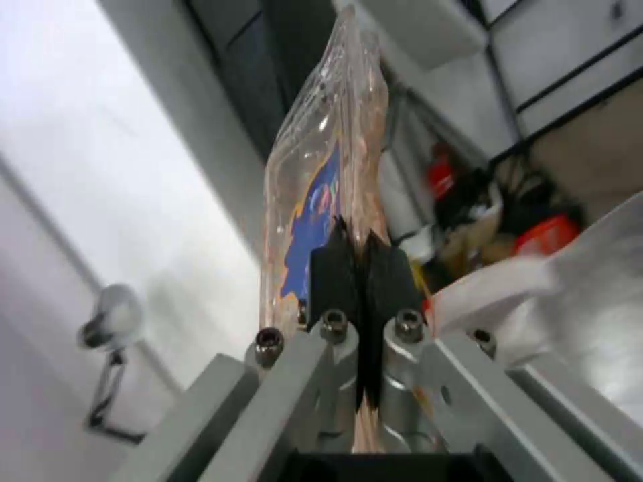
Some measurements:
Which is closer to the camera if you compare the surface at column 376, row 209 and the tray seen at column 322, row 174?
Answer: surface at column 376, row 209
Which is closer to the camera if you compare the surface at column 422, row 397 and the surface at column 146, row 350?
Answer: surface at column 422, row 397
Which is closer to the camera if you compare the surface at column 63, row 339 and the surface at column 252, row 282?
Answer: surface at column 252, row 282
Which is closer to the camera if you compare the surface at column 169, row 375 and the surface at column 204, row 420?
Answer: surface at column 204, row 420
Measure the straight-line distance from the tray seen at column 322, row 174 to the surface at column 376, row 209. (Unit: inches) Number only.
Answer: 1.4
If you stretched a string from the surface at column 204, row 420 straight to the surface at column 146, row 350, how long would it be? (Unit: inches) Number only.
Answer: 46.9
